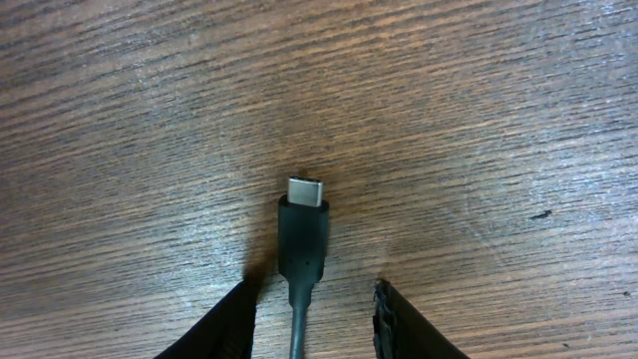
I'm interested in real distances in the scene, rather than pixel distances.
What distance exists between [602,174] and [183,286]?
11.4 cm

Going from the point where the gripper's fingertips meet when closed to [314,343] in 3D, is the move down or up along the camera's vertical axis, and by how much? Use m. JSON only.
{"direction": "down", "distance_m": 0.019}

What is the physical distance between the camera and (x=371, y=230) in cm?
8.5

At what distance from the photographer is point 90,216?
0.285 ft

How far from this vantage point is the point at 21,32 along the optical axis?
67 mm

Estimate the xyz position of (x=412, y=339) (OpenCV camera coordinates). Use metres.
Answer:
(0.019, 0.031, 0.062)

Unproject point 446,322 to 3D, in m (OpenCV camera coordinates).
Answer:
(0.040, 0.044, 0.099)

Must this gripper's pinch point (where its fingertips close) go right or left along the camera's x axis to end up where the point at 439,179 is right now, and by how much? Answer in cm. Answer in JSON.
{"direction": "right", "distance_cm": 3.0}

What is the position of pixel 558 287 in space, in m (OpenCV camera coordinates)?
(0.069, 0.031, 0.091)

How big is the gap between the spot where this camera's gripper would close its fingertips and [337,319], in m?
0.012

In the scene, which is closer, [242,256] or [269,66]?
[269,66]

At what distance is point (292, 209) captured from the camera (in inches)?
3.13

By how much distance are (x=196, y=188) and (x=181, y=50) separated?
0.033 meters

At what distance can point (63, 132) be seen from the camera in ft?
0.251

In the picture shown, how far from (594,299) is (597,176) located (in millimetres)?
41

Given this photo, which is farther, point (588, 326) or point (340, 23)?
point (588, 326)

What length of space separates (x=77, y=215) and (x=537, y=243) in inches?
4.86

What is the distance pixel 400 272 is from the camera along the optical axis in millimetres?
91

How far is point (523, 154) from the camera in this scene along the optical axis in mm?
74

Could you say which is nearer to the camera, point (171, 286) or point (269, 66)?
point (269, 66)

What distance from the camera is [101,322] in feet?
0.344

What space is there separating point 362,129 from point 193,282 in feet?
0.219

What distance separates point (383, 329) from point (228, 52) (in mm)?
76

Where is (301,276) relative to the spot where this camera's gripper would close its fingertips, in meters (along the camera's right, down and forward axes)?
(-0.004, -0.008, -0.007)

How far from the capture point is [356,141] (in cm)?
7.4
